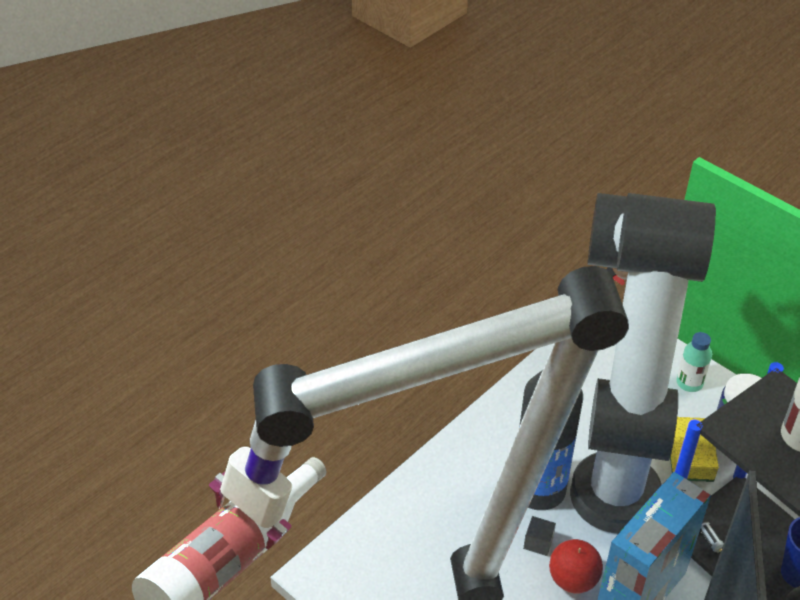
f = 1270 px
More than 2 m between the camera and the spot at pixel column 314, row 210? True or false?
true
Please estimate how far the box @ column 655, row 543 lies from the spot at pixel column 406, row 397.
1.3 m
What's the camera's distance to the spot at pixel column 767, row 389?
1.8 m
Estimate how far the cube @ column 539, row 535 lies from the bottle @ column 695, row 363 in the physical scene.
0.4 m
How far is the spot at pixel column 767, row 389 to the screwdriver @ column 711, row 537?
0.3 m
